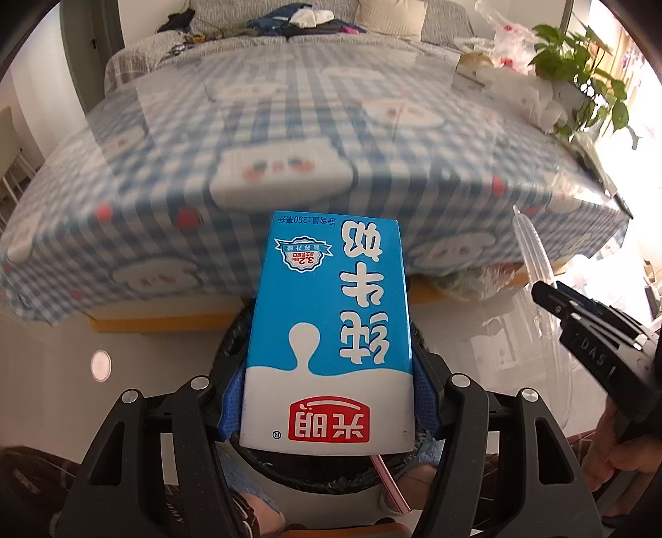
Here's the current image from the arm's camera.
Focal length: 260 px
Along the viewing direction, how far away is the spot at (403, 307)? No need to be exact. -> 10 cm
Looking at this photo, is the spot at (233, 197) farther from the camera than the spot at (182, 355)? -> No
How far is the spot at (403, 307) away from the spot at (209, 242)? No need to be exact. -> 16 cm
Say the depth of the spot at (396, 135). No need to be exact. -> 20 cm
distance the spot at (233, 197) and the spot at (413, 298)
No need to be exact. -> 38 cm
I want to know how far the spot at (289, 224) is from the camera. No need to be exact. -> 12 cm
